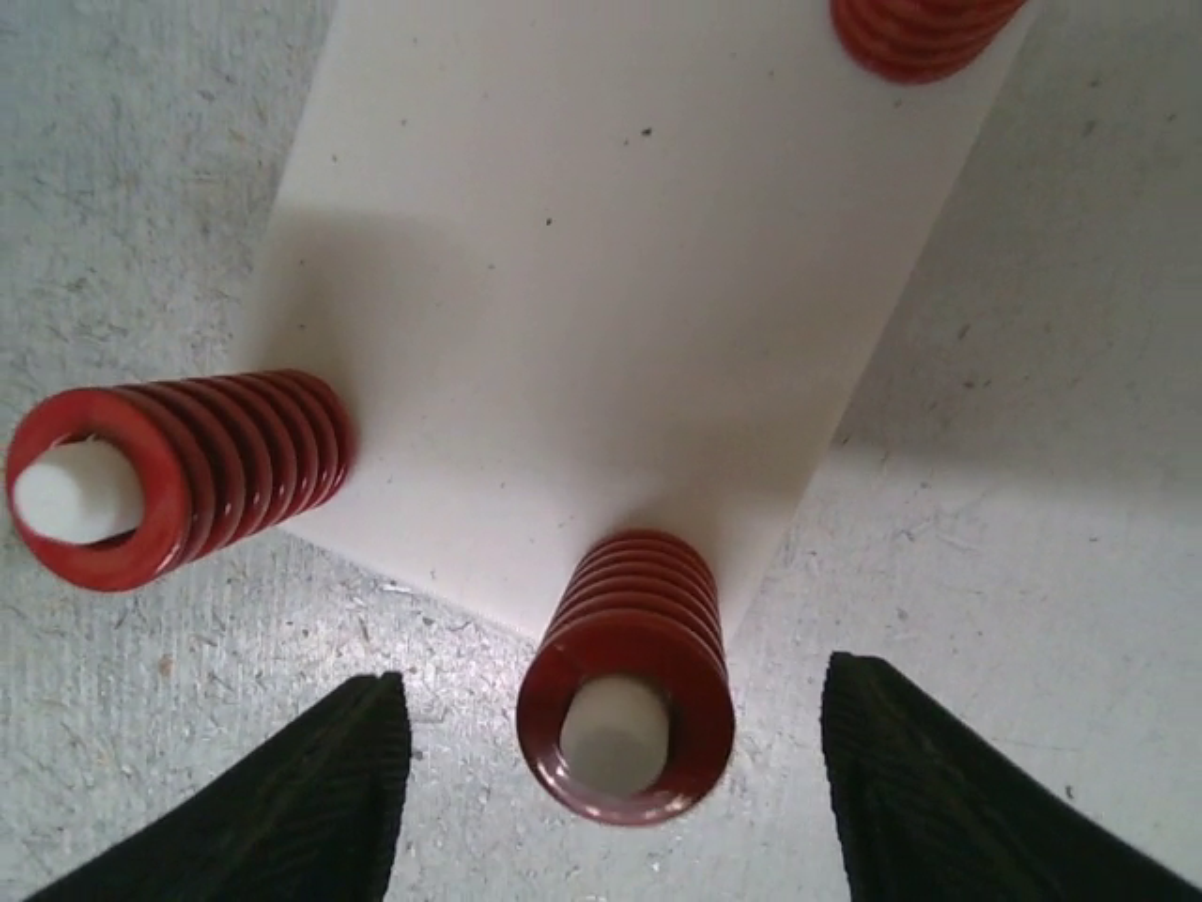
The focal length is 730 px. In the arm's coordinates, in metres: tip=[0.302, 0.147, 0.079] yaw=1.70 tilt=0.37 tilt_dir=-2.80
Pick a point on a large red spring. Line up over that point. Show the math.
Large red spring: at (239, 451)
Where the gripper would land: (602, 699)
Offset right in the picture ≈ -0.056 m
Offset up in the picture ≈ 0.032 m
Picture right, in the arm's axes = (cos(yaw), sin(yaw)) = (cos(1.70), sin(1.70)) = (-0.129, 0.992)
Picture up, in the arm's axes = (-sin(yaw), cos(yaw)) = (-0.992, -0.129)
Move = offset right × picture right + offset up × picture up = -0.056 × (-0.129, 0.992) + 0.032 × (-0.992, -0.129) = (-0.025, -0.060) m
New position = tip + move = (0.302, 0.147) + (-0.025, -0.060) = (0.277, 0.087) m
Length of the move = √((-0.025)² + (-0.060)²) = 0.065 m
Lined up to begin with (within 0.02 m)? 0.065 ≥ 0.02, so no
